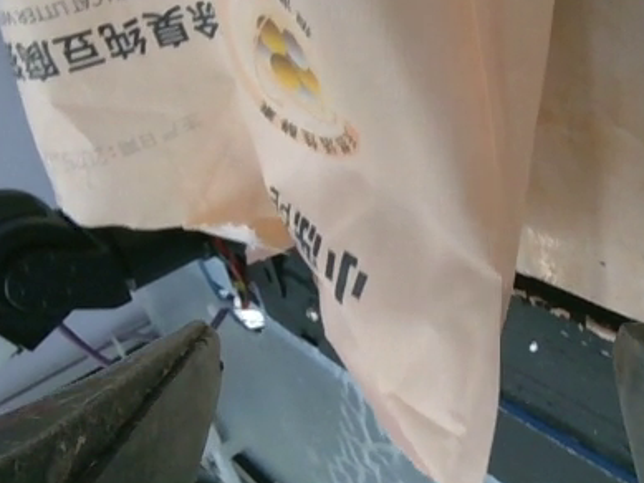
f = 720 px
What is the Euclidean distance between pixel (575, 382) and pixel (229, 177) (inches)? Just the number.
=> 5.6
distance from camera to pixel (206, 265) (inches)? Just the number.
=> 21.8
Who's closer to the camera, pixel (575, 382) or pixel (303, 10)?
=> pixel (303, 10)
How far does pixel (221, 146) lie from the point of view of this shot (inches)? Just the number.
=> 9.7
